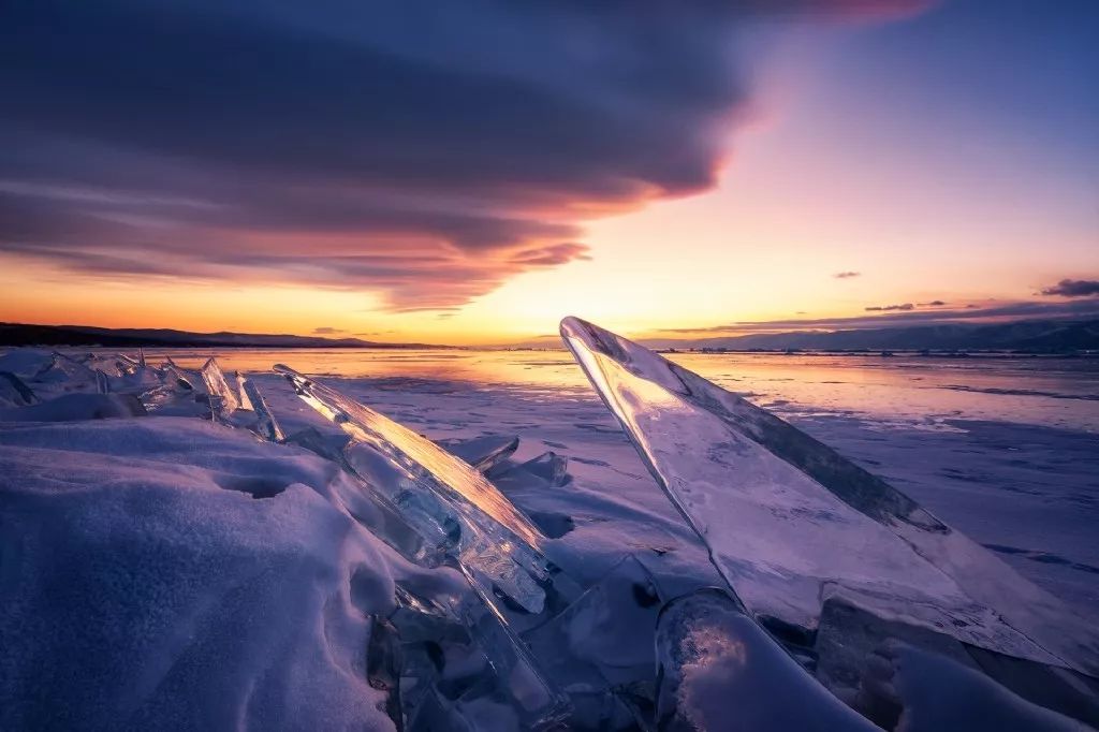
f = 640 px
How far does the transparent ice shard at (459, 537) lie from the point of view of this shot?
111.0 cm from the camera.

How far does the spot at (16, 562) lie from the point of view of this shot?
The depth is 71.2 cm.

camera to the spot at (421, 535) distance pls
Close to 112.4 cm.

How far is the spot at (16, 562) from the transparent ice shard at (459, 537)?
I get 59.9 cm.

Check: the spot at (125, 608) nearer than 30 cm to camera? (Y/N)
N

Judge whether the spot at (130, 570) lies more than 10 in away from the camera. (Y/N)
Y

